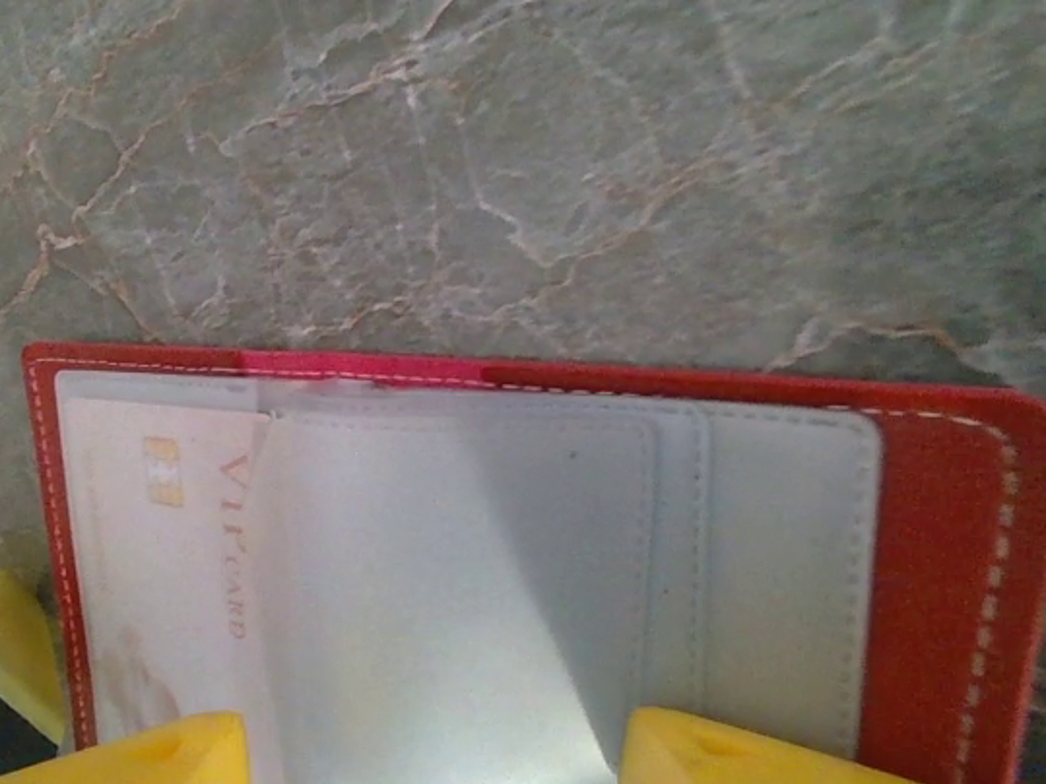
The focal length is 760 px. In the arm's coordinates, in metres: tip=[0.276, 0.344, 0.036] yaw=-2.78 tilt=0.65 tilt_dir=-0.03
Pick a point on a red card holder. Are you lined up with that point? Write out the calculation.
Red card holder: pixel (961, 505)
Going straight down, the gripper lands at: (489, 700)
Gap right in the image ≈ 0.049 m
Gap up in the image ≈ 0.035 m
Image right, in the arm's axes = (cos(yaw), sin(yaw)) = (cos(-2.78), sin(-2.78)) = (-0.935, -0.354)
Image up, in the arm's axes = (-sin(yaw), cos(yaw)) = (0.354, -0.935)
Move = gap right × image right + gap up × image up = 0.049 × (-0.935, -0.354) + 0.035 × (0.354, -0.935) = (-0.033, -0.050) m
Goal = tip + move = (0.276, 0.344) + (-0.033, -0.050) = (0.243, 0.294) m
Distance to move = √((-0.033)² + (-0.050)²) = 0.060 m
Lined up (within 0.02 m)? 0.060 ≥ 0.02, so no
